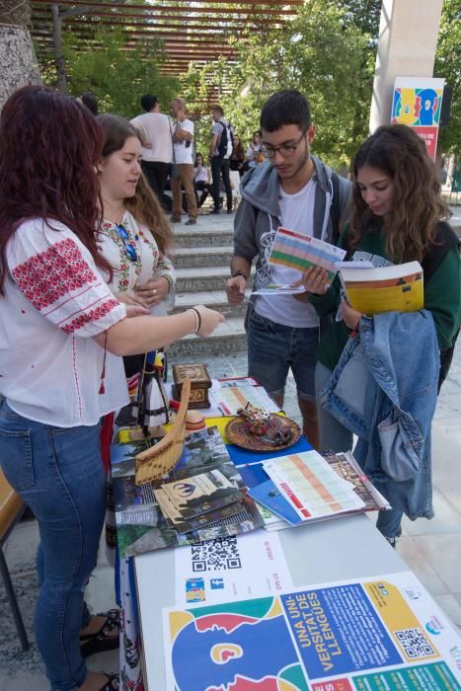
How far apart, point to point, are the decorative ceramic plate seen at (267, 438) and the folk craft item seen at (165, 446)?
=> A string stretched from the decorative ceramic plate seen at (267, 438) to the folk craft item seen at (165, 446) would measure 41 cm.
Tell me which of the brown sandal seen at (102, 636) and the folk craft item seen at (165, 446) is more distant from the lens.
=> Comparing the folk craft item seen at (165, 446) and the brown sandal seen at (102, 636), the more distant object is the brown sandal.
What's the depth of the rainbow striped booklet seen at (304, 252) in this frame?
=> From the lens, the rainbow striped booklet seen at (304, 252) is about 219 cm away.
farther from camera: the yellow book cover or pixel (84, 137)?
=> Of the yellow book cover and pixel (84, 137), the camera is farther from the yellow book cover.
